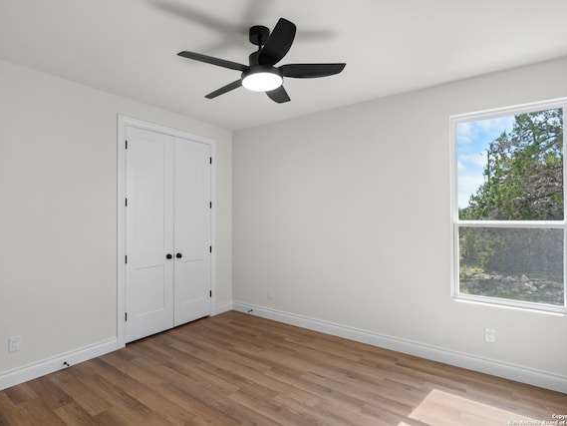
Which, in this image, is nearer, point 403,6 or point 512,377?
point 403,6

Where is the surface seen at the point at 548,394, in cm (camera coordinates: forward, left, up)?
(251, -208, -142)

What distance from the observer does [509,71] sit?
278 centimetres

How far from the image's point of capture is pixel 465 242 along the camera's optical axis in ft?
9.96

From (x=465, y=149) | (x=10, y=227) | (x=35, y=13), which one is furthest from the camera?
(x=465, y=149)

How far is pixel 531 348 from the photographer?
2663mm

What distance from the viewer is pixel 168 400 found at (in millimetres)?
2369

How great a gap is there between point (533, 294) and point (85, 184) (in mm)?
4241

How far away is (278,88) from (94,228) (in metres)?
2.32

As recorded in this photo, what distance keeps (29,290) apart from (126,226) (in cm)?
102

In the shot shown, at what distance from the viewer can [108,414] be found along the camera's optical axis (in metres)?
2.18

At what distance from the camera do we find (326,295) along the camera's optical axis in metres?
3.82

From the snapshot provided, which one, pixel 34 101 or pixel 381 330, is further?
pixel 381 330

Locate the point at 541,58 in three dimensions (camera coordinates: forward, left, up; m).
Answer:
(2.59, -2.09, 1.25)

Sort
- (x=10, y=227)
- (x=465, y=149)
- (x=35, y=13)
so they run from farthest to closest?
(x=465, y=149) > (x=10, y=227) > (x=35, y=13)

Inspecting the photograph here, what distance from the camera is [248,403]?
234 cm

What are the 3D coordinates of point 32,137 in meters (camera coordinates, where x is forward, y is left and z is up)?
(2.69, 2.22, 0.67)

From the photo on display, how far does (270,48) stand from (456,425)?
2.73 metres

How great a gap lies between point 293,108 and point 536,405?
348 centimetres

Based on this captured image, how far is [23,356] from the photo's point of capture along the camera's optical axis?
260 centimetres

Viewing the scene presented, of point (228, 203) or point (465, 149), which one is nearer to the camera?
point (465, 149)

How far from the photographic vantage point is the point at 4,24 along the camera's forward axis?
2.05 m

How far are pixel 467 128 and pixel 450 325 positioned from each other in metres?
1.89
